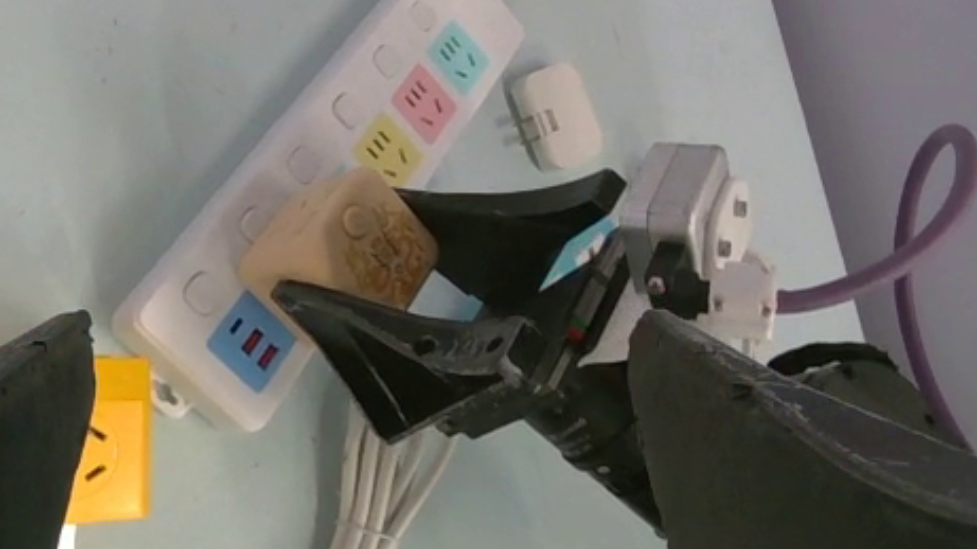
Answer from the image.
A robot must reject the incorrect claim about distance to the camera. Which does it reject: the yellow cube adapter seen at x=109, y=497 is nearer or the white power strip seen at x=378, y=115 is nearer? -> The white power strip is nearer.
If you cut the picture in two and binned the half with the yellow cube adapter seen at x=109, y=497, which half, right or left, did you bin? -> Left.
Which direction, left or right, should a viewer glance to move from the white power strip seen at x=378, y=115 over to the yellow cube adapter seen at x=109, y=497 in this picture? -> Left.
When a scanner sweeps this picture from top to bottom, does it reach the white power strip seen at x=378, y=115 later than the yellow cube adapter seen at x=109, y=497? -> No.
